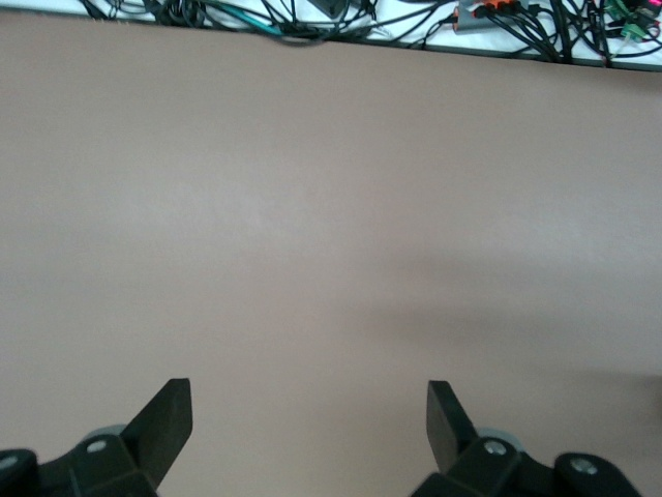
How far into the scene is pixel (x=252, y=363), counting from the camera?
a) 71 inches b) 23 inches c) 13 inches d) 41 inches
b
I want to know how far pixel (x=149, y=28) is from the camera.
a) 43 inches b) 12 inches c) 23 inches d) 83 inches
c
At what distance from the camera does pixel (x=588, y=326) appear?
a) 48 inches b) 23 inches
b
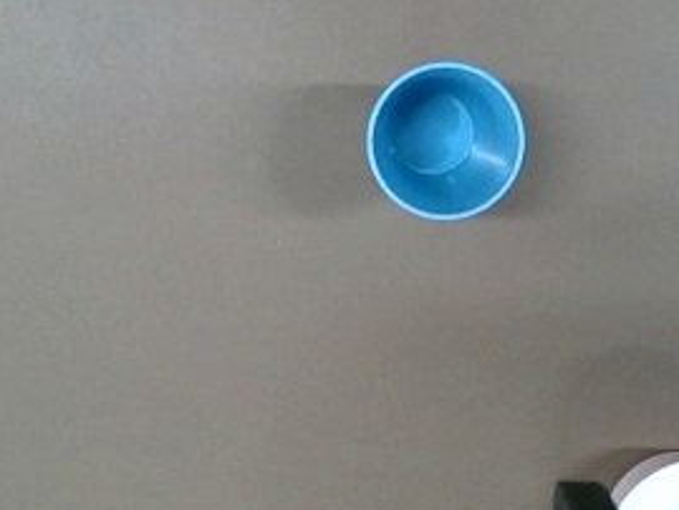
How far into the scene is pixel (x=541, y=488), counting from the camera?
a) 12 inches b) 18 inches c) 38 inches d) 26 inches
d
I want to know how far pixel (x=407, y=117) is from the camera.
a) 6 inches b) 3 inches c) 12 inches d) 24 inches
d
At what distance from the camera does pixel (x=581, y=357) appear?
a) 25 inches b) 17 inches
a
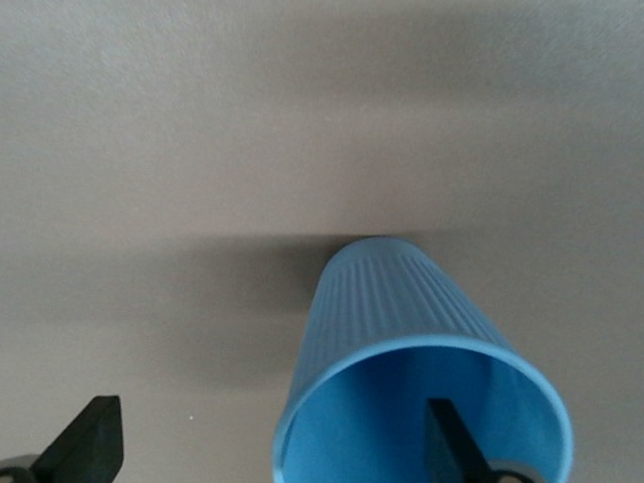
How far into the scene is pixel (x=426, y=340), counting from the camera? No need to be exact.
5 inches
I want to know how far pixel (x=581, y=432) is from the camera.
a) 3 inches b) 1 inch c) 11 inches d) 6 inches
c
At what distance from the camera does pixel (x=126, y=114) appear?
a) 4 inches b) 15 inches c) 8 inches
c
